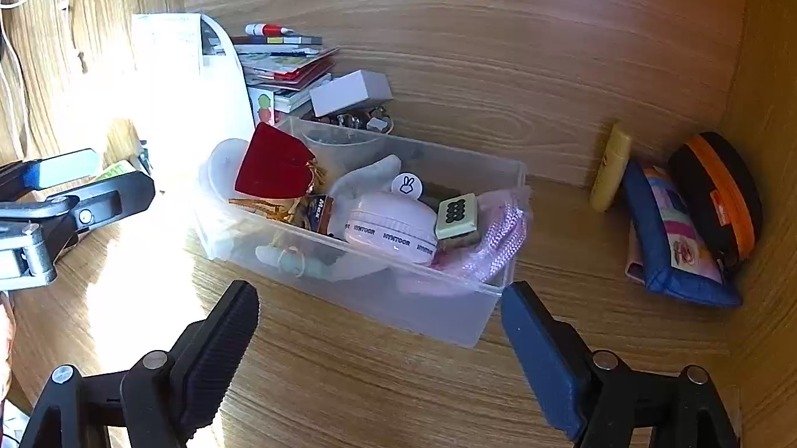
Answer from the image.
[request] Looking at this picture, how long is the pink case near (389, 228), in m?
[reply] 0.056 m.
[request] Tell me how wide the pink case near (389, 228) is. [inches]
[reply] 1.5 in.
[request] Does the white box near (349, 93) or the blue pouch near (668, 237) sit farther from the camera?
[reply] The white box.
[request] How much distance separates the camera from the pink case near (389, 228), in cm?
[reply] 20.7 cm.
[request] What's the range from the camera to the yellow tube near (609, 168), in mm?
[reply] 337 mm.
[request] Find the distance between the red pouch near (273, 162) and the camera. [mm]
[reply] 280 mm.
